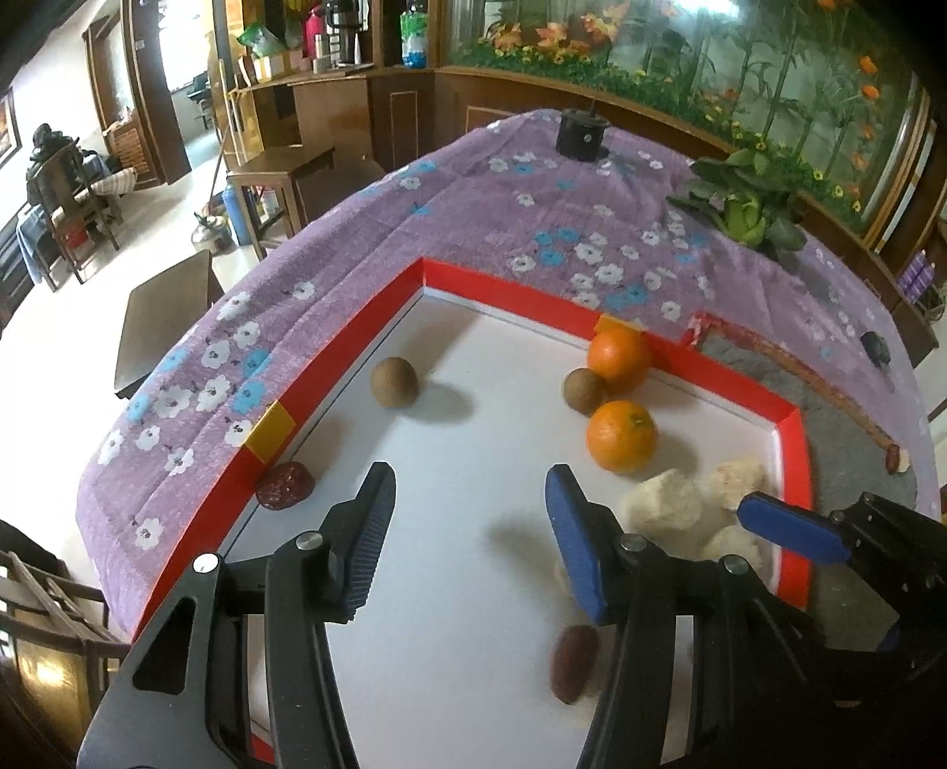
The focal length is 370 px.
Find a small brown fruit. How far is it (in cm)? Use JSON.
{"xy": [392, 383], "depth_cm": 16.4}
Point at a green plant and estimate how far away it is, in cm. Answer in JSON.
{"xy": [751, 206], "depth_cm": 27.9}
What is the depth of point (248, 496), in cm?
13.5
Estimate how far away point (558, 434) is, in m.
0.17
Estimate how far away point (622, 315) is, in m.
0.23
